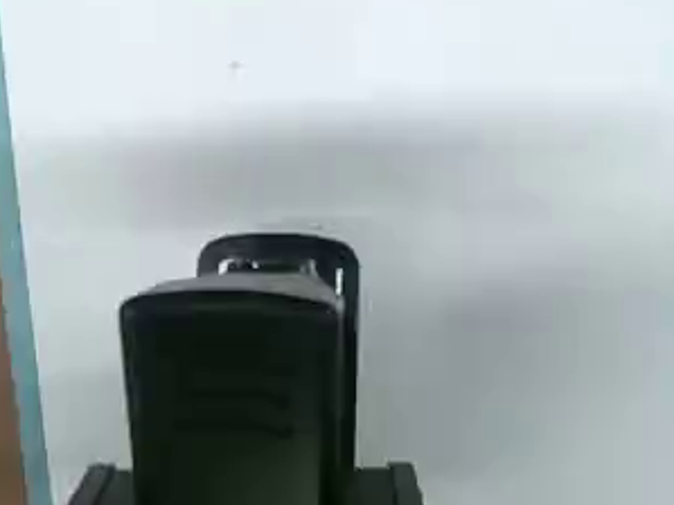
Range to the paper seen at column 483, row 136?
10.6 inches
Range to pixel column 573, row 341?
11.1 inches
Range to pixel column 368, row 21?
10.3 inches
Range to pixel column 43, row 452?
11.1 inches
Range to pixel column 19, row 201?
10.5 inches
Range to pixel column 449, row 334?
11.0 inches
